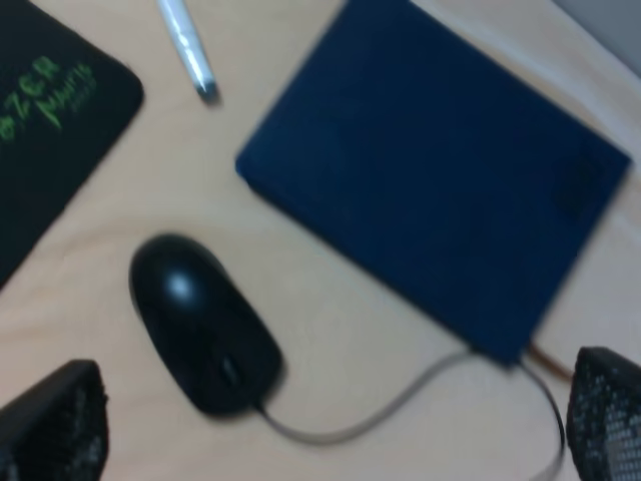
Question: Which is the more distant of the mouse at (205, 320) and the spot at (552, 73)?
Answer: spot at (552, 73)

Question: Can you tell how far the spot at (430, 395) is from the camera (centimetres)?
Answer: 37.7

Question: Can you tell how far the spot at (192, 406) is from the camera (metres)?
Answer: 0.361

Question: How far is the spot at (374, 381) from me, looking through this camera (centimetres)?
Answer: 37.5

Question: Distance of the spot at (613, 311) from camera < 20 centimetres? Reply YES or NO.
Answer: NO.

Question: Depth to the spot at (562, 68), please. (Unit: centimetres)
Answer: 41.9

